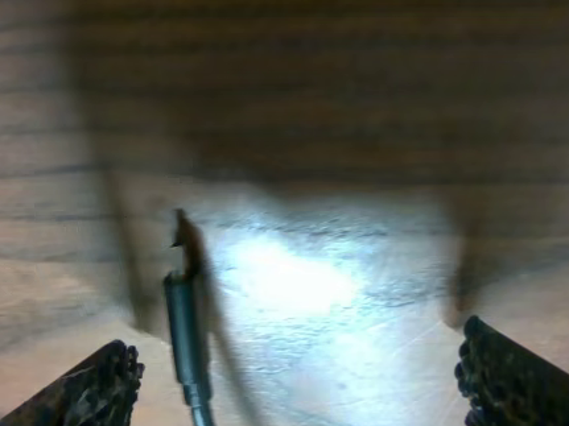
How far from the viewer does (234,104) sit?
3.07 inches

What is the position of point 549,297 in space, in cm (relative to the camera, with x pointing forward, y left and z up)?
(9.5, -5.9, -1.9)

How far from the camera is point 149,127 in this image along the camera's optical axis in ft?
0.26

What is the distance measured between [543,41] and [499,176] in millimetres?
25

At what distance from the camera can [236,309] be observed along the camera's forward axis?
101 mm

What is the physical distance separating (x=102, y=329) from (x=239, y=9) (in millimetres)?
81

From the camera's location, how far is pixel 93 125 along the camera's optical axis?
8.0 cm

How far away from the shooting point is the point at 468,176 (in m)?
0.08

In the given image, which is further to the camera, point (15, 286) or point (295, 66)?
point (15, 286)

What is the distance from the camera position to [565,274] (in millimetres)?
93

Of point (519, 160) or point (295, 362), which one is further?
point (295, 362)

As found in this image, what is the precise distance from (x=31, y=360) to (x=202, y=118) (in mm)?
83

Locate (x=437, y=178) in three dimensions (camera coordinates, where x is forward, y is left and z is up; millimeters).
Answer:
(83, -30, 7)

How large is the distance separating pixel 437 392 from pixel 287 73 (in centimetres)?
9.0

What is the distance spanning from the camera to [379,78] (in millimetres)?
75

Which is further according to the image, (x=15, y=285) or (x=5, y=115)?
(x=15, y=285)

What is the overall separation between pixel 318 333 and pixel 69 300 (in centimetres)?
6.0

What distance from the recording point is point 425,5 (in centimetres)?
6.9

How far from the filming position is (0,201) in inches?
3.48

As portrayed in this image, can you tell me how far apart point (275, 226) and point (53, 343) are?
0.222ft

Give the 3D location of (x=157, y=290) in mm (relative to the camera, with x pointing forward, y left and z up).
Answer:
(99, 29, -18)
